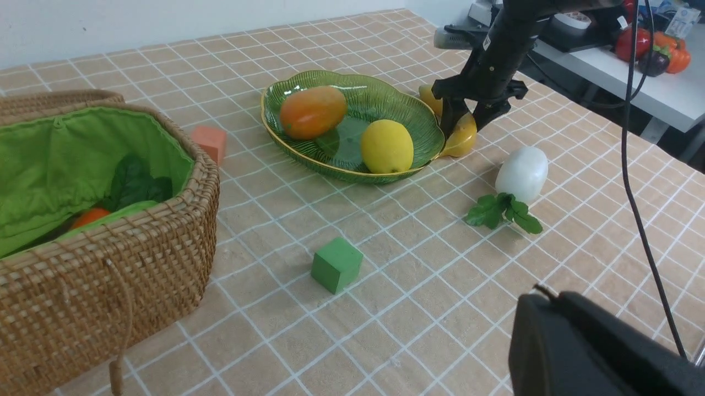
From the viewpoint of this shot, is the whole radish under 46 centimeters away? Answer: no
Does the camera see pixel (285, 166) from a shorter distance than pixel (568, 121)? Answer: yes
